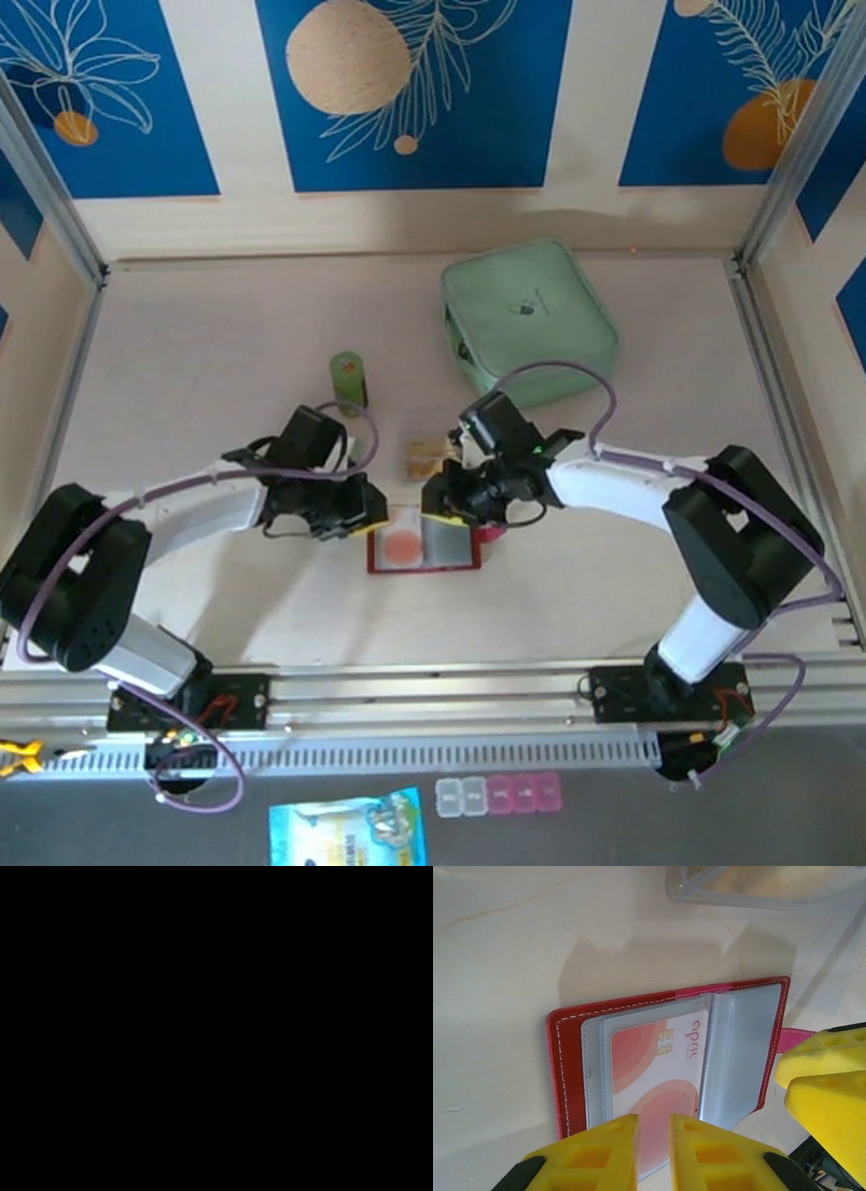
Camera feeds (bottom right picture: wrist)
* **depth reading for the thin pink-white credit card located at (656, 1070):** 118 mm.
